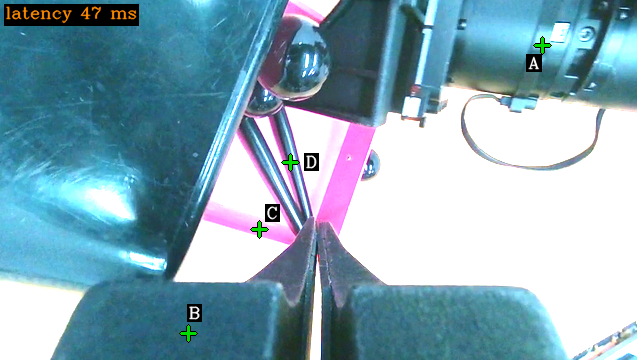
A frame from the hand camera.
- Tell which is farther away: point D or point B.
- Point D.
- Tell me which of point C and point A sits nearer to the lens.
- Point A.
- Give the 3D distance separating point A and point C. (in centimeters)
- Approx. 21.1 cm.
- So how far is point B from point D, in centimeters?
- Approx. 24.1 cm.
